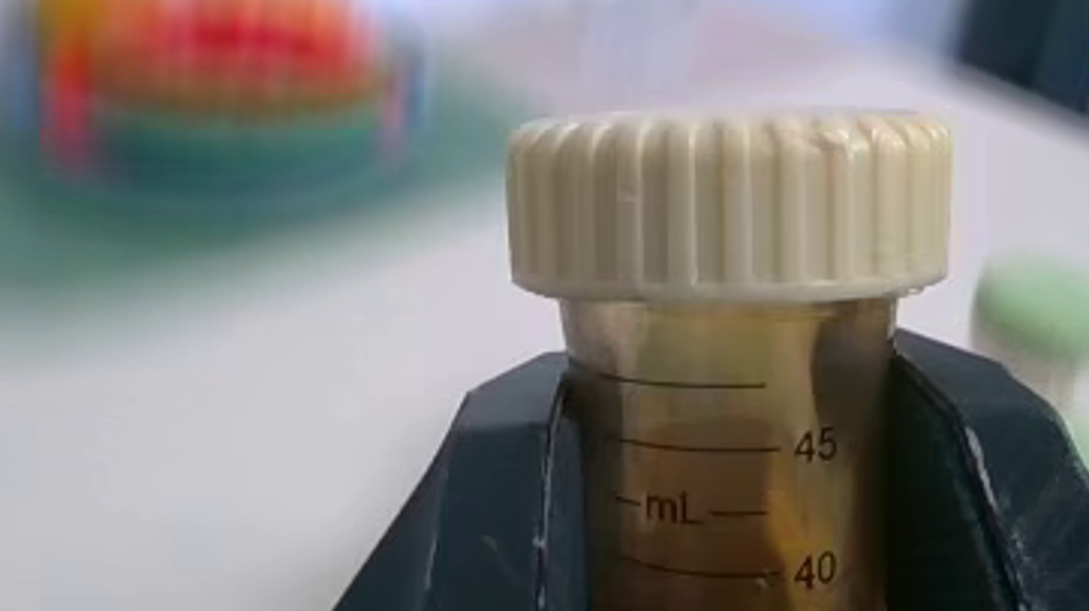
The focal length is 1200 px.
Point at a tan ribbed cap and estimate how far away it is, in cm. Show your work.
Pixel: (633, 206)
Endpoints: (509, 206), (946, 206)
Apparent size = 946 - 509 = 437 px
Real size ≈ 3.2 cm
Distance from the camera = focal length × real size / apparent size = 1200 × 3.2 / 437 = 8.8 cm
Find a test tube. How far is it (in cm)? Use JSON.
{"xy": [726, 260], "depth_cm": 8.1}
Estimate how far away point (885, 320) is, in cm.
8.9
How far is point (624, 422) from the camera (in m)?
0.088
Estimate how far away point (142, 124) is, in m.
0.502
